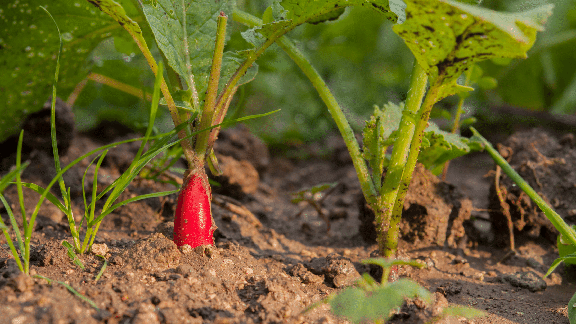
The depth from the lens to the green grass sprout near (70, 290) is 0.18 m.
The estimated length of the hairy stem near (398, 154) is 0.09 m.
